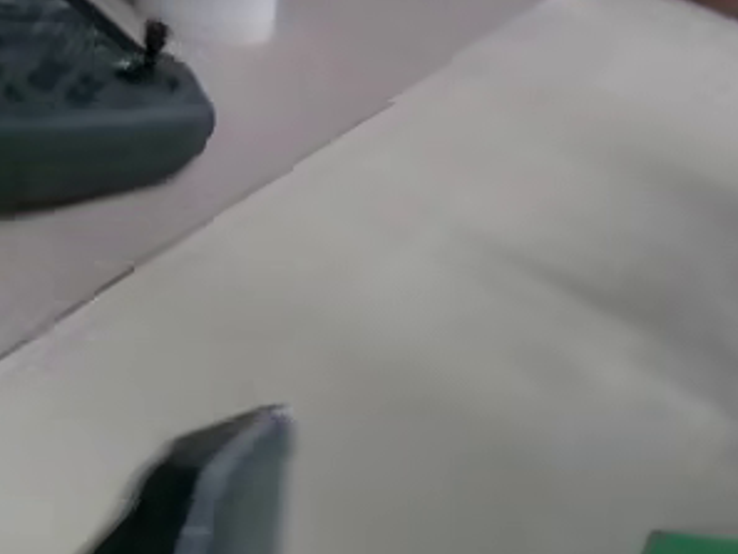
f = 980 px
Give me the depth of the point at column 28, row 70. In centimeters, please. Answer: Approximately 32.2 cm
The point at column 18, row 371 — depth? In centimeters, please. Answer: Approximately 26.1 cm
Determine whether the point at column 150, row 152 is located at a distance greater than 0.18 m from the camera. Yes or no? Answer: Yes
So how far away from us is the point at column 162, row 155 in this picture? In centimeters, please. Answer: Approximately 34.1 cm
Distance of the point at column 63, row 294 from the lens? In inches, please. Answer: Approximately 11.5 in
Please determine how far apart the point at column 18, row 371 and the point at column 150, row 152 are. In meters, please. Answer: Approximately 0.101 m
